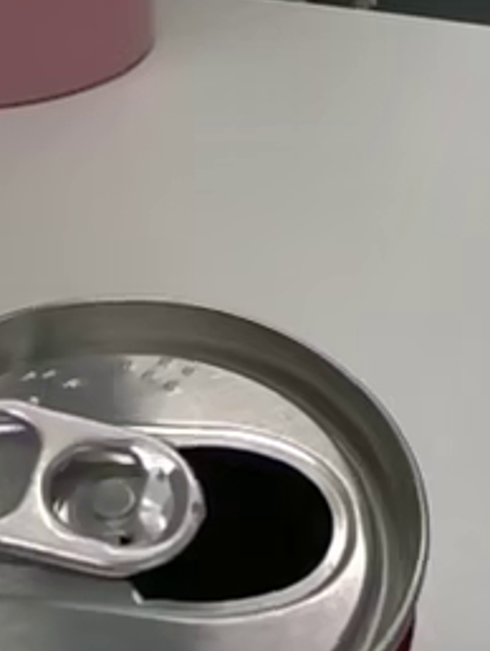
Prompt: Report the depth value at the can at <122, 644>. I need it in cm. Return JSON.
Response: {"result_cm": 7.5}

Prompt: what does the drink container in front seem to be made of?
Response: shiny metal, likely aluminum

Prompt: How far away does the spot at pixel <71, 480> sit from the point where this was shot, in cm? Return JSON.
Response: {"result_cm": 8.6}

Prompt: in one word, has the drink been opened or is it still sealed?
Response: opened

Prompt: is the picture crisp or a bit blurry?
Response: a bit blurry

